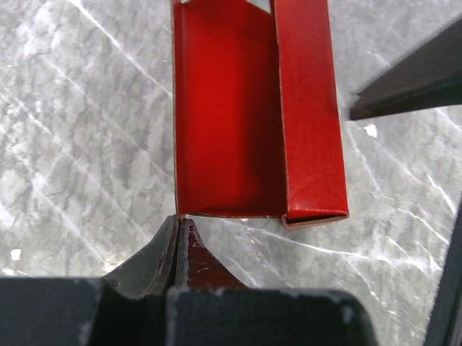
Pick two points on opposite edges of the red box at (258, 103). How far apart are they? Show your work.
True span ≈ 12.0 cm
Endpoints: (256, 7), (262, 216)
Span in pixels = √((262 - 256)² + (216 - 7)²) = 209 px
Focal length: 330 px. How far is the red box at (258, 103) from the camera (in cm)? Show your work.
Depth = focal length · true span / span in pixels = 330 · 12.0 / 209 = 18.9 cm
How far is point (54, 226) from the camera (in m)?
0.20
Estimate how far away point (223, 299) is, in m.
0.03
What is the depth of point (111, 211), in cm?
20.3
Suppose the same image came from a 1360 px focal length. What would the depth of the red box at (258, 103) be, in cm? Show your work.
Depth = focal length · true span / span in pixels = 1360 · 12.0 / 209 = 78.1 cm
